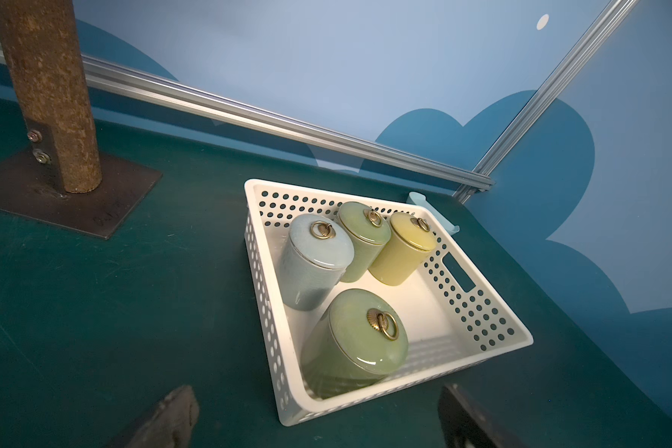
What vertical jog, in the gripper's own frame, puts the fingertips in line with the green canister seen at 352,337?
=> 6.5 centimeters down
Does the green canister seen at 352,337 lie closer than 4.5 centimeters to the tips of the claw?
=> no
